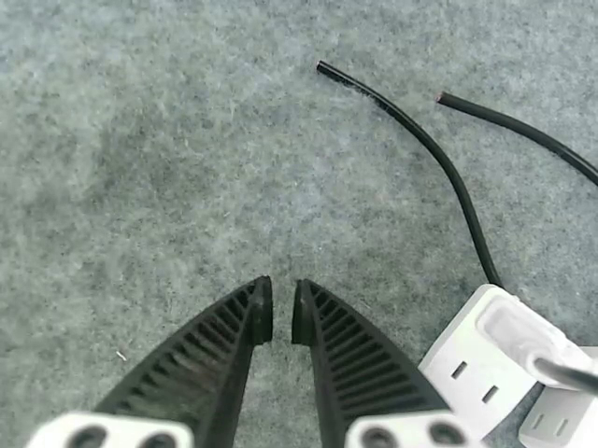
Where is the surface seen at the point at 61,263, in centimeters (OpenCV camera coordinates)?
(-8.6, 1.4, 14.7)

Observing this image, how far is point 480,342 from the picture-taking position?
155mm

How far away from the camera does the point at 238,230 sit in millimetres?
161

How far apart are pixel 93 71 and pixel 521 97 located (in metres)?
0.186

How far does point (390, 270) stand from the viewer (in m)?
0.170

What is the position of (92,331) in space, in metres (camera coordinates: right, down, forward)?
(-0.074, 0.037, 0.145)

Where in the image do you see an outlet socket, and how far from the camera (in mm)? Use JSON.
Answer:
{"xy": [466, 369], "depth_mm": 154}

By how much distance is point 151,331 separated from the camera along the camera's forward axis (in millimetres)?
149

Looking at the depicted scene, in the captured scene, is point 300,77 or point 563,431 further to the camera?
point 300,77

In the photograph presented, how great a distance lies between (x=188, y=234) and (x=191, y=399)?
8.4cm

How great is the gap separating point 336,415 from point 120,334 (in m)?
0.096

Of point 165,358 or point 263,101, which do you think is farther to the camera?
point 263,101

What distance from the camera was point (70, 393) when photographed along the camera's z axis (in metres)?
0.140

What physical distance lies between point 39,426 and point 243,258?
86mm

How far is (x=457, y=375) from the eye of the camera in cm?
15.5

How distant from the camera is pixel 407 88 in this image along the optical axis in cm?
18.8

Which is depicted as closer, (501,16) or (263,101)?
(263,101)

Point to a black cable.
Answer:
(439, 160)

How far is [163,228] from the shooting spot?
0.513 feet
